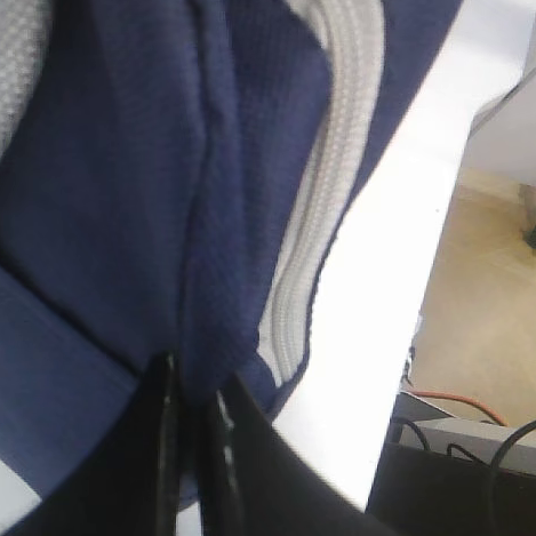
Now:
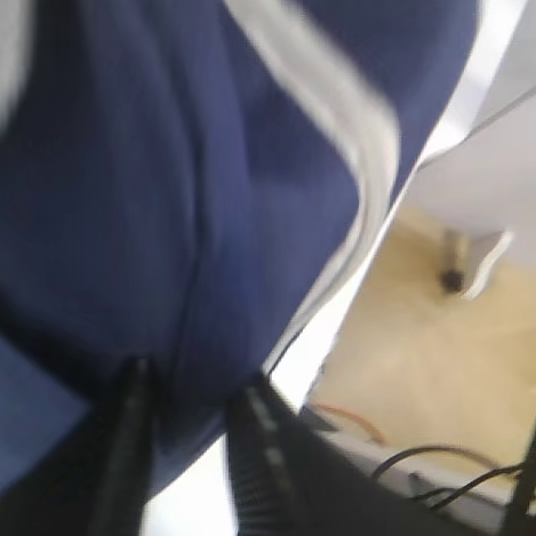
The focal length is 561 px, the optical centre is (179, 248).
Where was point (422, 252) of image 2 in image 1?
[499, 213]
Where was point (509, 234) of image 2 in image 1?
out of view
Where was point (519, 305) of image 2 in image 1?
out of view
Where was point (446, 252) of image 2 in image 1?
[524, 210]
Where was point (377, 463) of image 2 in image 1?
[498, 444]
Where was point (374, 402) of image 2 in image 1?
[480, 381]
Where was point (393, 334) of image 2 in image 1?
[486, 305]
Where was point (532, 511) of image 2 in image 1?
out of view
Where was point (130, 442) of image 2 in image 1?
on the gripper
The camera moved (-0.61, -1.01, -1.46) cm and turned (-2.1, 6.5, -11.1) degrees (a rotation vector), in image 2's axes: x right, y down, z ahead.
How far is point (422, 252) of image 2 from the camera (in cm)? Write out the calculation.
Same point in image 1: (499, 213)
Lens distortion: small
With the camera's turn undone = (499, 213) rotated by (2.1, -6.5, 11.1) degrees = (423, 248)
Disparity in y = 248 - 252 = -4 px, too small to triangulate
Depth ≈ 142.0 cm
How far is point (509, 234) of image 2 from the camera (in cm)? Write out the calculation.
Same point in image 1: out of view, so can't triangulate
Depth ≈ 123.3 cm
